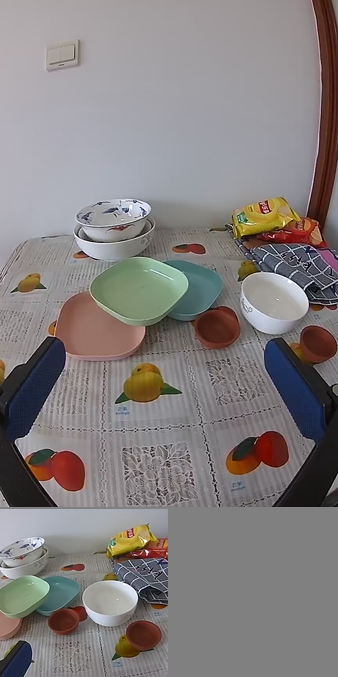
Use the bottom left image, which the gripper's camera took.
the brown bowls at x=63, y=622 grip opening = 70 millimeters
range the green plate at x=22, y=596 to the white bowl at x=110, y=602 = 239 millimeters
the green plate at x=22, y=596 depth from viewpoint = 438 millimeters
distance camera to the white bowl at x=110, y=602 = 431 millimeters
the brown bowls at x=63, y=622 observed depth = 392 millimeters
